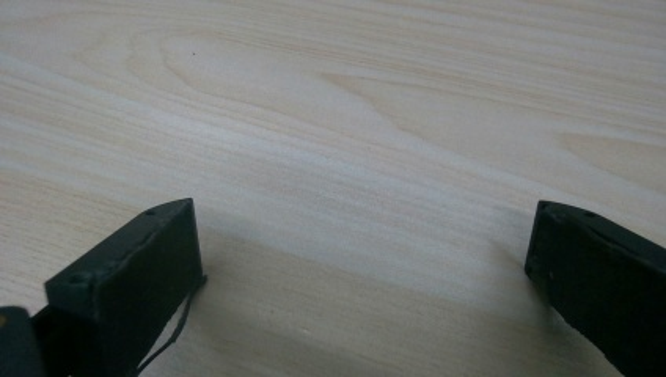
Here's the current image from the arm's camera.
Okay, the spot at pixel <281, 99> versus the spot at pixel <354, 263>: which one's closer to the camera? spot at pixel <354, 263>
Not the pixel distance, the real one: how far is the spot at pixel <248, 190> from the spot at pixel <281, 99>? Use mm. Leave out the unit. 39
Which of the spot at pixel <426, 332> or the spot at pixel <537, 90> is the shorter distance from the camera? spot at pixel <426, 332>
